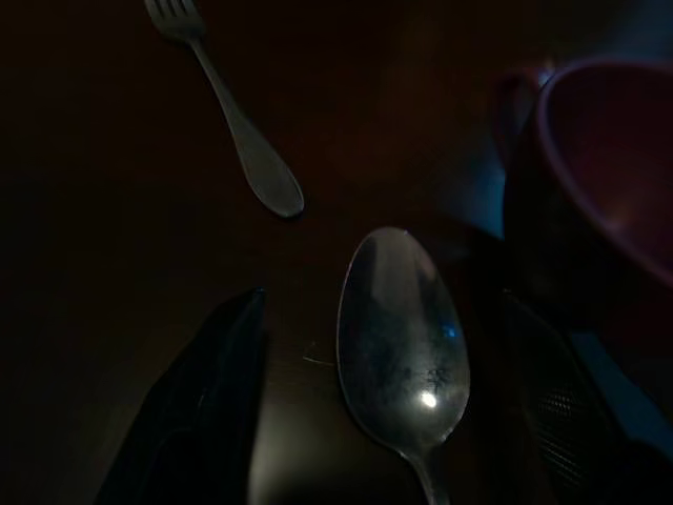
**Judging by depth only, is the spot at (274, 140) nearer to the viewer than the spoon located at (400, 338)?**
no

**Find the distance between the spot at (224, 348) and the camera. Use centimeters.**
8.0 cm

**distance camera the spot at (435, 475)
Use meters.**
0.106 m

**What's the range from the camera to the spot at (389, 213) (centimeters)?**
16.0 cm

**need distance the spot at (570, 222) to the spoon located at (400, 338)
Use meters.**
0.064 m

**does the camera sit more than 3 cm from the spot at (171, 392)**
yes

